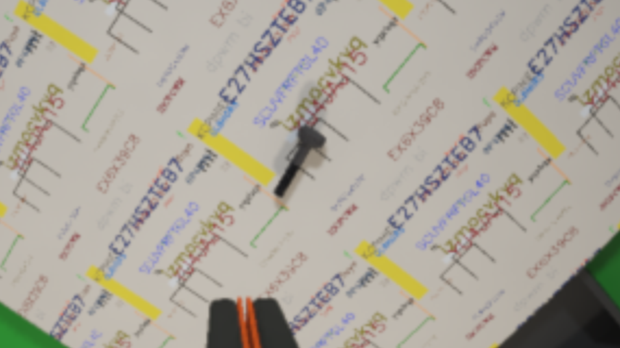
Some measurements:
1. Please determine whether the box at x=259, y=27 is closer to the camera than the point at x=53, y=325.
Yep
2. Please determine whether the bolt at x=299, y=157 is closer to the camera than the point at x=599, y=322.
Yep
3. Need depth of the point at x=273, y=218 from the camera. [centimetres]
I'd say 21.5 cm.
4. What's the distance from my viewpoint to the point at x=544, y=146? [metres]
Roughly 0.205 m.
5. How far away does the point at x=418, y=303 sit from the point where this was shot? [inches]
Somewhere near 9.0 in.
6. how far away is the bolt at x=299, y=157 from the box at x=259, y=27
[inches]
Best guess: 1.7 in.
